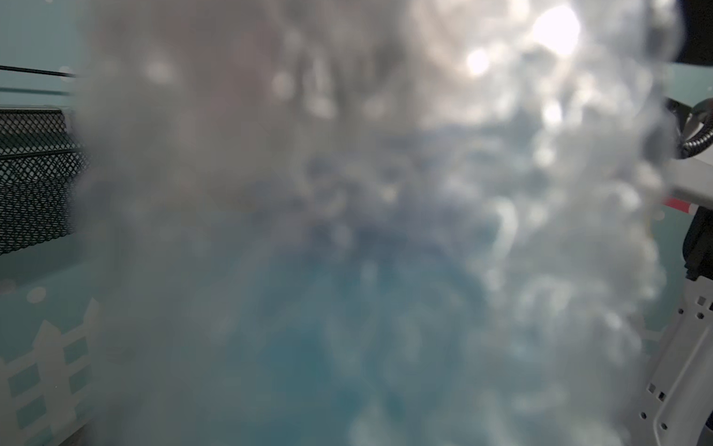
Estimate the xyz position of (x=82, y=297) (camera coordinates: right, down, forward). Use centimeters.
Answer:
(-43.4, 10.8, 54.5)

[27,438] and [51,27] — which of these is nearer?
[51,27]

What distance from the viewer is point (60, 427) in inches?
21.65

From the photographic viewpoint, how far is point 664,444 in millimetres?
330

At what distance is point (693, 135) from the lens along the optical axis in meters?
0.22

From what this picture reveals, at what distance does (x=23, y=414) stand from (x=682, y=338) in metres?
0.84

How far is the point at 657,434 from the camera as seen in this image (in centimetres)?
33.3

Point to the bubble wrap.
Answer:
(365, 145)

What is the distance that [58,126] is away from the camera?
0.43 m

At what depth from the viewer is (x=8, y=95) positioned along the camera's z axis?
0.41 meters

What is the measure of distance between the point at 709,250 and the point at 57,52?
813 millimetres

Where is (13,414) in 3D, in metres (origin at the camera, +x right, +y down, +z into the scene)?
(-0.469, 0.245, 0.490)

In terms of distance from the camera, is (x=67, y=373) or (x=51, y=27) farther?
(x=67, y=373)

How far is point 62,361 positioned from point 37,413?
66 mm

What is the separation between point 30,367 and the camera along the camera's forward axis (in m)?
0.50

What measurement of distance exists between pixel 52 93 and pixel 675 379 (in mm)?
829

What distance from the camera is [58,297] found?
51.4cm
